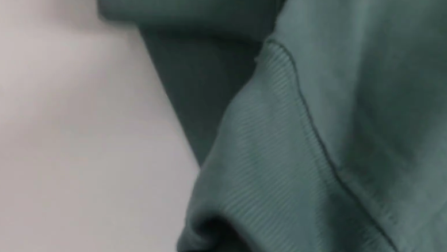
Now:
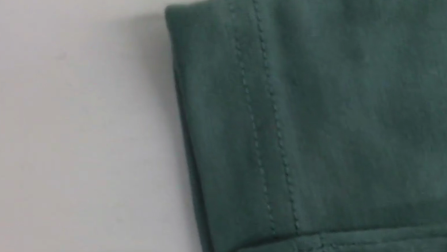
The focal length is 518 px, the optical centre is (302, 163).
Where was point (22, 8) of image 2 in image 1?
out of view
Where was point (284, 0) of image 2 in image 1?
out of view
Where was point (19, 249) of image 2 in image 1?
out of view
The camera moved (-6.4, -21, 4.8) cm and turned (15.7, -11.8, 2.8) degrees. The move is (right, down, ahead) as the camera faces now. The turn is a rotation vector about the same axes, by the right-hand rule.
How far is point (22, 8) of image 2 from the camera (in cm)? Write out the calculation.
Same point in image 1: out of view, so can't triangulate
Depth by eye: about 13.7 cm
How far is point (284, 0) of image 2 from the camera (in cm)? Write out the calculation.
Same point in image 1: out of view, so can't triangulate
Depth by eye: about 13.2 cm
